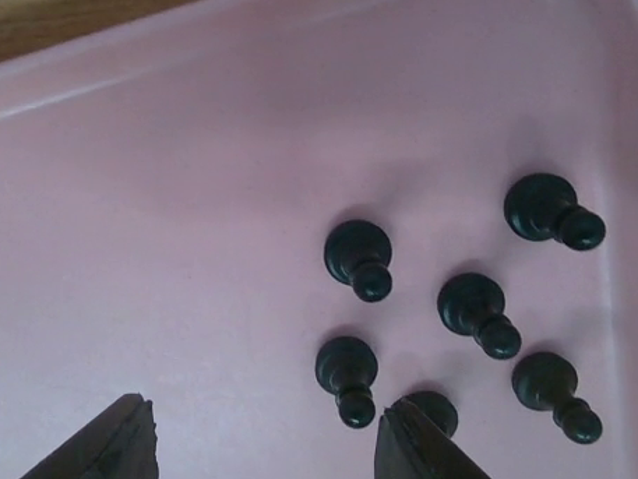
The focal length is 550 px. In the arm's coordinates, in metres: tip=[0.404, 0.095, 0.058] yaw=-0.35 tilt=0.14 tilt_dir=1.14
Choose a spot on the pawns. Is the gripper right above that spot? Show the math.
Pawns: at (348, 379)
Spot straight below the gripper: (269, 320)
Offset right in the picture ≈ 0.019 m
Offset up in the picture ≈ -0.010 m
Picture right, in the arm's axes = (cos(yaw), sin(yaw)) = (cos(-0.35), sin(-0.35)) = (0.939, -0.343)
Picture up, in the arm's axes = (-sin(yaw), cos(yaw)) = (0.343, 0.939)
Move = offset right × picture right + offset up × picture up = 0.019 × (0.939, -0.343) + (-0.010) × (0.343, 0.939) = (0.014, -0.016) m
New position = tip + move = (0.404, 0.095) + (0.014, -0.016) = (0.418, 0.079) m
Distance to move = √(0.014² + (-0.016)²) = 0.021 m
Lined up (within 0.02 m)? 0.021 ≥ 0.02, so no
